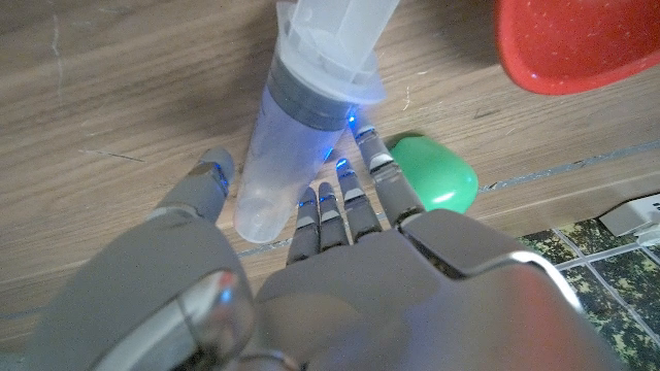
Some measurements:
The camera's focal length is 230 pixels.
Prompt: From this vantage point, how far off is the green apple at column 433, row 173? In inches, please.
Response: 6.8in.

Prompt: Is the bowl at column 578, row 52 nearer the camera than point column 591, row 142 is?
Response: Yes.

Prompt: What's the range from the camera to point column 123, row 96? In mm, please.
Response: 137mm.

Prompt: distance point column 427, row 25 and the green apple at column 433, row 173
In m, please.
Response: 0.089m.

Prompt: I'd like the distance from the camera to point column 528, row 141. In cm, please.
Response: 24.7cm.

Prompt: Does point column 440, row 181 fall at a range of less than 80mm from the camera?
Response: No.

